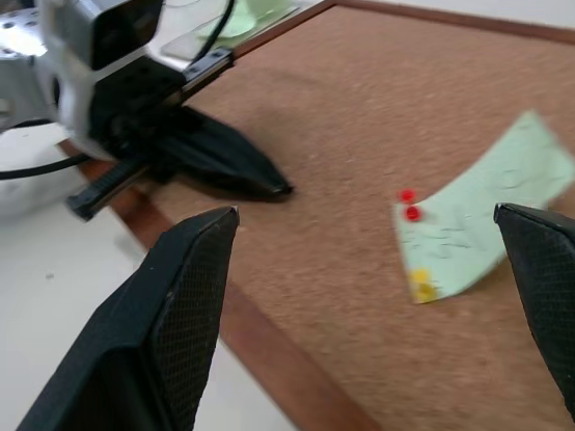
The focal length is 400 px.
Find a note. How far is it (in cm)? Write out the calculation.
Position in the image: (450, 248)
Opposite edges: (405, 265), (566, 150)
Apparent span = sqrt((566 - 405)^2 + (265 - 150)^2) = 198 px
True span ≈ 7.8 cm
Depth = focal length * true span / apparent span = 400 * 7.8 / 198 = 15.8 cm
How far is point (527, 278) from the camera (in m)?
0.09
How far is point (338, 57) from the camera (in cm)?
31.3
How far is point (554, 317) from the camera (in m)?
0.08
